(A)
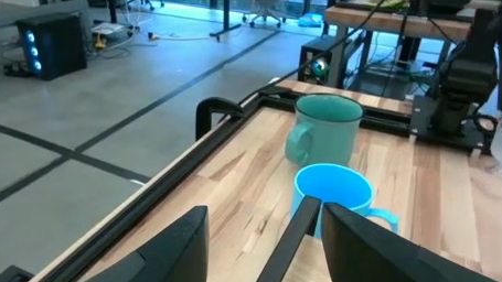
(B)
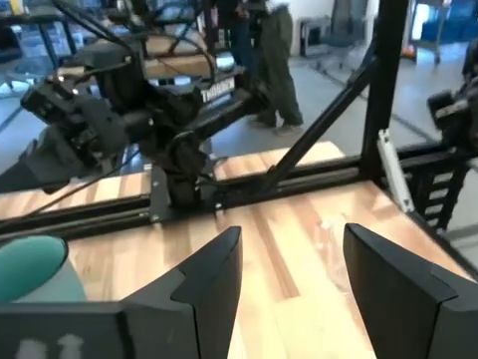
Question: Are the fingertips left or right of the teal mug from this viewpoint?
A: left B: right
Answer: B

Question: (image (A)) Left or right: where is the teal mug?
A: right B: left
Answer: A

